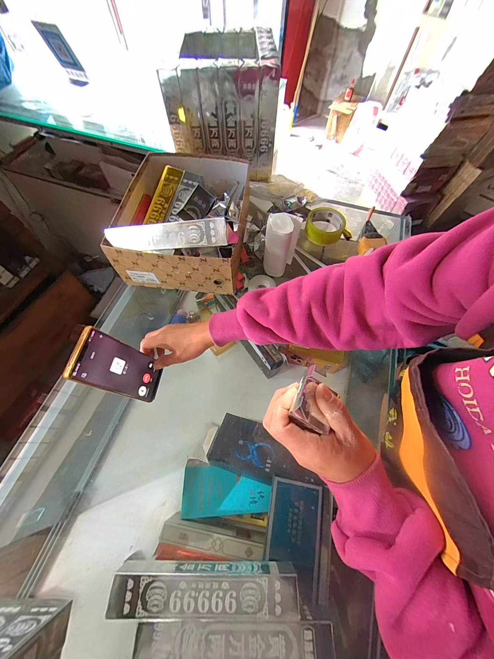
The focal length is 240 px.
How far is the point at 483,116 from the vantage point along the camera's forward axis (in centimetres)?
120.2

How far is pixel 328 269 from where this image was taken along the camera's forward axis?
0.35m

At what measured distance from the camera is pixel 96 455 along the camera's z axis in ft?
1.92

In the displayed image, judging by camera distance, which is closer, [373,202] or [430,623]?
[430,623]

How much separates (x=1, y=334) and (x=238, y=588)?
4.242ft

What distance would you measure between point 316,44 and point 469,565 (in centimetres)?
228.5

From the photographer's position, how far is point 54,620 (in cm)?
28.8

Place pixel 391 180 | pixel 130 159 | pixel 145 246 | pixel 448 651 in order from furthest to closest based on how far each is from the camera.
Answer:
pixel 391 180, pixel 130 159, pixel 145 246, pixel 448 651

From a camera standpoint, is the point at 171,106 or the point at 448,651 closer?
the point at 448,651

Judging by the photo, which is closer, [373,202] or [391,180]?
[391,180]

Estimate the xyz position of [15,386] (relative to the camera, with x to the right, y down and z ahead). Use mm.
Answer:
(-1028, 253, 1084)

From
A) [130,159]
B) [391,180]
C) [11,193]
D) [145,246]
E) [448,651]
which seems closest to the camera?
[448,651]

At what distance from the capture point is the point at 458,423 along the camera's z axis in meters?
0.20

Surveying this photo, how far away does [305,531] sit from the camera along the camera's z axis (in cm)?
45.2

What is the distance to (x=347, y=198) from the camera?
1.89 m

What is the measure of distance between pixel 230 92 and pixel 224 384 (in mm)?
684

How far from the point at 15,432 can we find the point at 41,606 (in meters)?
1.11

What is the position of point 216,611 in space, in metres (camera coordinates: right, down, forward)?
(-0.037, 0.336, 0.291)

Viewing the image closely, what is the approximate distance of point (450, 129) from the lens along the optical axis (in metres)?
1.22

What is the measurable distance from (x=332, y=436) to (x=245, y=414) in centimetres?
43.9

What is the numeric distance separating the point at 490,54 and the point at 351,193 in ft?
2.91

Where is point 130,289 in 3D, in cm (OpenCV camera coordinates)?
(-26.3, -9.1, 55.1)

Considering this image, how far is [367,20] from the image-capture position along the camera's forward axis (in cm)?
151.7
